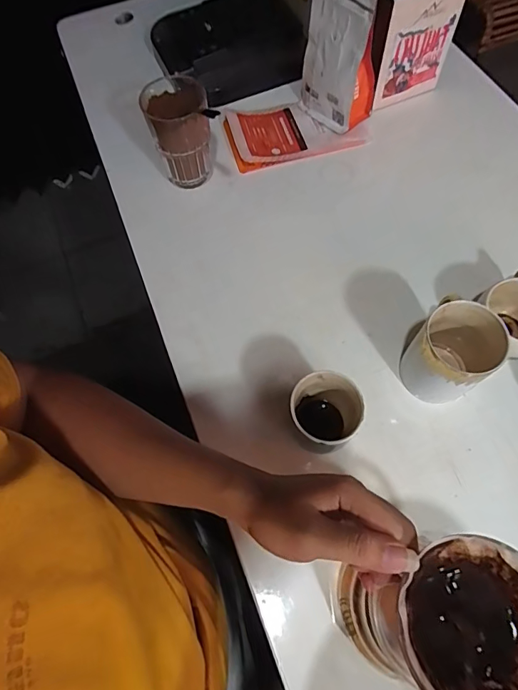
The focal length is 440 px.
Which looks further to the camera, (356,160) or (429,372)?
(356,160)

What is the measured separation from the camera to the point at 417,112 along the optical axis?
2.075 feet

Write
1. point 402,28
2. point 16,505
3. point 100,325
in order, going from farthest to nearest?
point 100,325 > point 402,28 > point 16,505

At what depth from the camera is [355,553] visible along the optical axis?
0.275 meters

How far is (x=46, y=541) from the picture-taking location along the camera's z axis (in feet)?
0.752

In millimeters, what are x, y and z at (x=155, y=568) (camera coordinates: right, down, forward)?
(-79, 170, 343)

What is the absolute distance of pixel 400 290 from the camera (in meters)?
0.523

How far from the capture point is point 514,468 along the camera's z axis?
0.447 metres

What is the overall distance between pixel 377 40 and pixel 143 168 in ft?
1.168

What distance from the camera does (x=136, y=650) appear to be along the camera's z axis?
0.284 metres

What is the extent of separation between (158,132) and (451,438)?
18.37 inches

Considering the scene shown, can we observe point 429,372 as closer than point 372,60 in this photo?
Yes

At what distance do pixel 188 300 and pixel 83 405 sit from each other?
20.6 centimetres

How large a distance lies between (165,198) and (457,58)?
18.08 inches

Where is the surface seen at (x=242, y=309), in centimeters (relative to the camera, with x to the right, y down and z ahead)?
(-2.1, -4.4, 54.0)

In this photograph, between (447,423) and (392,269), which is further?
(392,269)

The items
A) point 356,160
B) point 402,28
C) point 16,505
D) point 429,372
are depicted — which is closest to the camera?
point 16,505

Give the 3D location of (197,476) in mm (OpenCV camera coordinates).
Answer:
(-47, 100, 340)

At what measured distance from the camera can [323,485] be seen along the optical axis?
0.309 meters

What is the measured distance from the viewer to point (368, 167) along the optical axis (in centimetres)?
63.2

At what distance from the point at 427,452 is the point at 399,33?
0.510m

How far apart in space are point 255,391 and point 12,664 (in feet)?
1.062

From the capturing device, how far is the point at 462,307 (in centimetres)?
41.1
